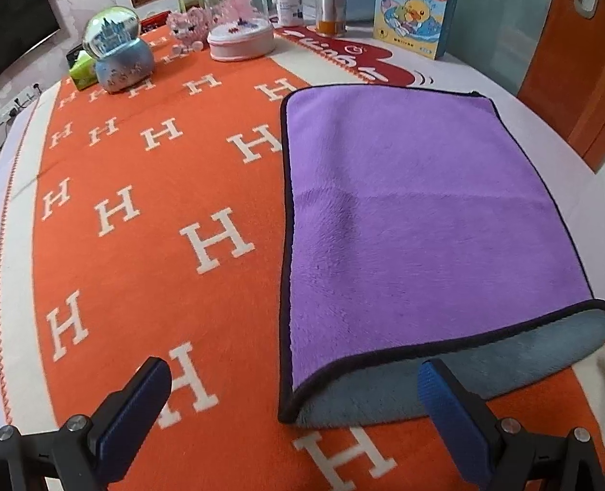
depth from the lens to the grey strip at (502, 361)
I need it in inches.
6.0 inches
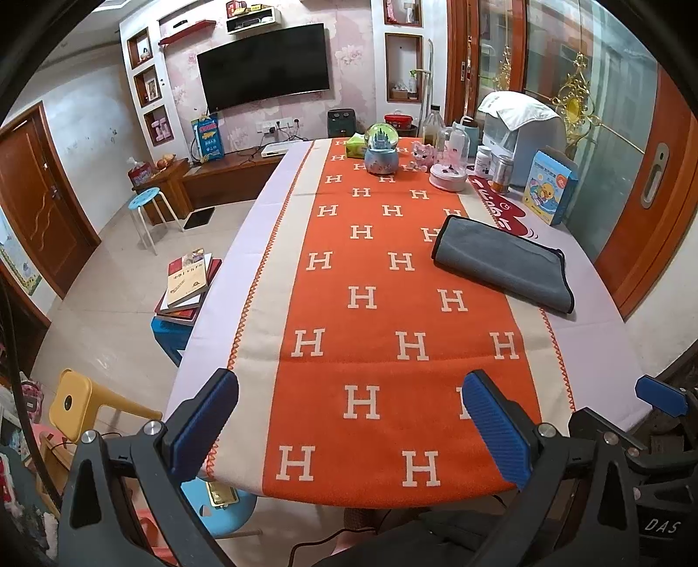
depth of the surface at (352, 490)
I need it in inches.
10.0 inches
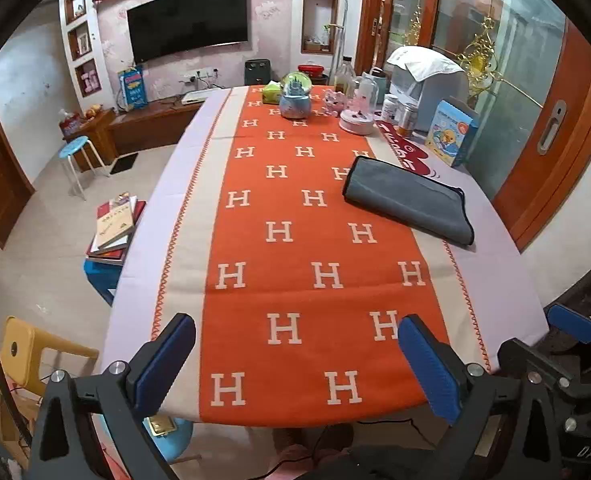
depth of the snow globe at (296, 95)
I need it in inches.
26.5 inches
